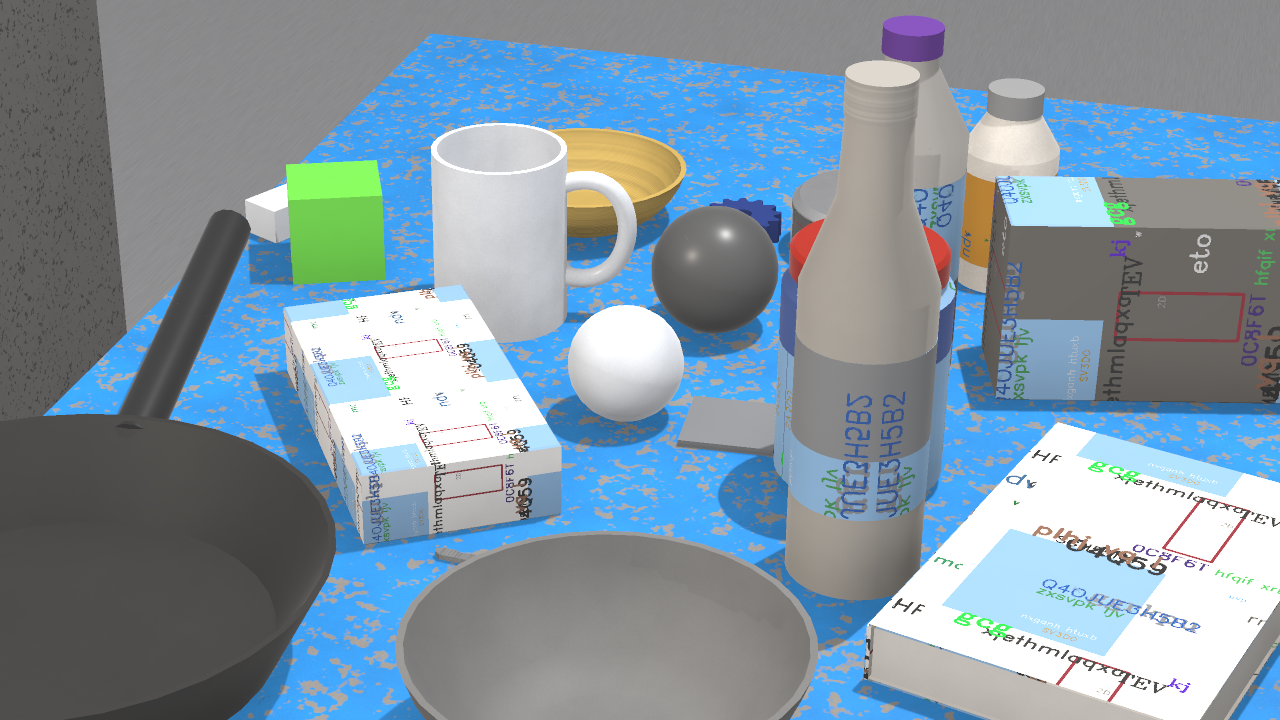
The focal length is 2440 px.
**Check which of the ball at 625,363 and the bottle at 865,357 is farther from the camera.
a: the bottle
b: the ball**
b

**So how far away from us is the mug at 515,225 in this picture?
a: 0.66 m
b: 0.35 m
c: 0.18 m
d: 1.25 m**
d

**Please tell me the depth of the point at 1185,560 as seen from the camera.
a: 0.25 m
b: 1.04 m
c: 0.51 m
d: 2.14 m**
b

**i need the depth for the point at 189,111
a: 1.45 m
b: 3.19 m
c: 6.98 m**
b

